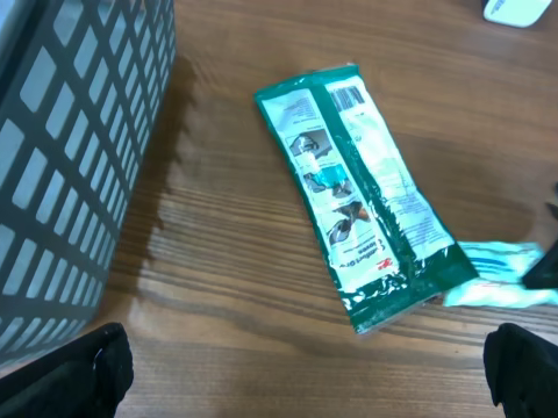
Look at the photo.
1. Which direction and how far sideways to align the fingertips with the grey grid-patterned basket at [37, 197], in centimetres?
From here, 14.1 cm to the left.
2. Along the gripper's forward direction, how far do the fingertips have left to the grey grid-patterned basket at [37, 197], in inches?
The grey grid-patterned basket at [37, 197] is 4.0 in ahead.
